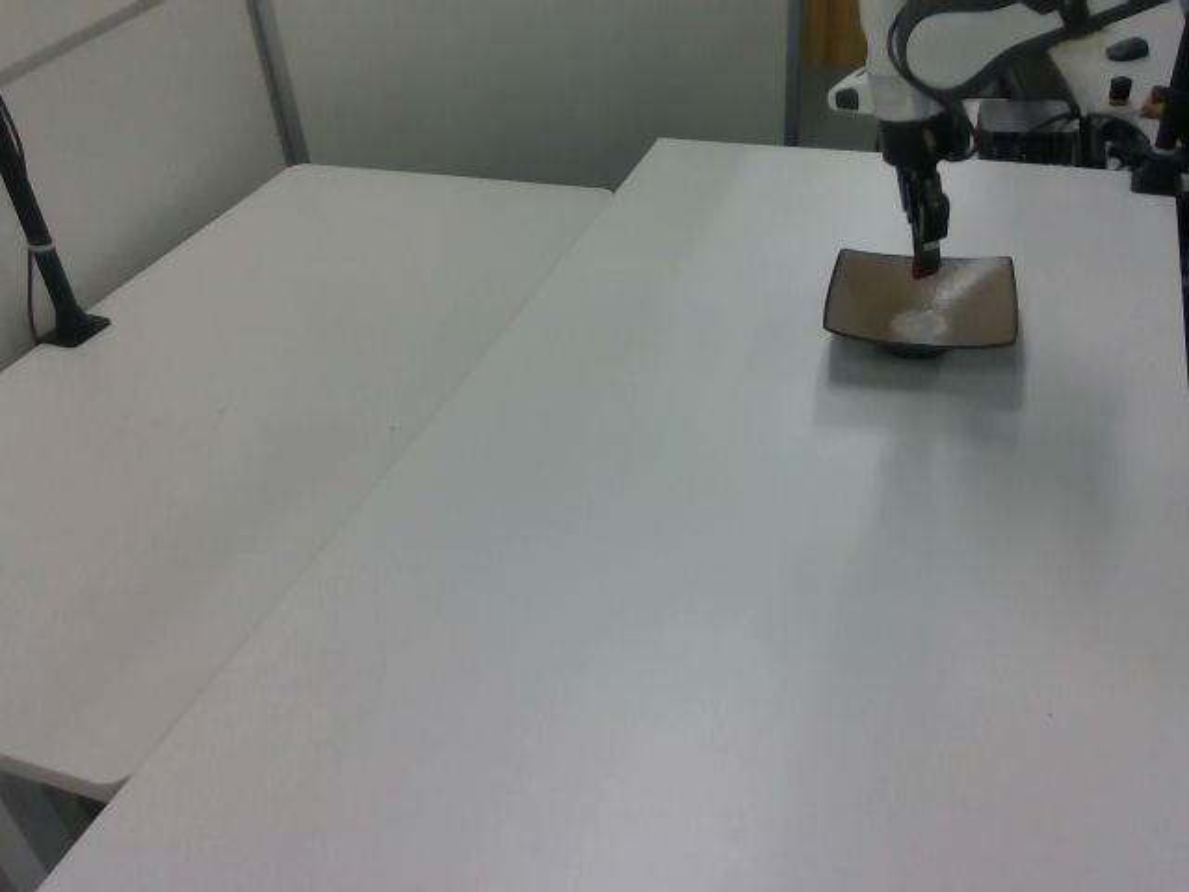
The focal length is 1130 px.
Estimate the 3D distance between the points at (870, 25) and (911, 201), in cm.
19.9
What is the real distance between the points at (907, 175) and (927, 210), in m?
0.075
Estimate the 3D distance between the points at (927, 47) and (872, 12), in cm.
12.9
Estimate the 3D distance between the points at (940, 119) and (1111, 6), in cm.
25.6
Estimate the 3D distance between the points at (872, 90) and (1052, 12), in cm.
24.3
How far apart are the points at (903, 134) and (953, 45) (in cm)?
18.5
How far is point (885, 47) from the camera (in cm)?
112.0
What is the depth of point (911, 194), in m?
1.222
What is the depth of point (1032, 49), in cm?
96.7
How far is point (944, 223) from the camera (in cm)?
120.5
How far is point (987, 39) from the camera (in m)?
0.975
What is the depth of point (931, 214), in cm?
119.2
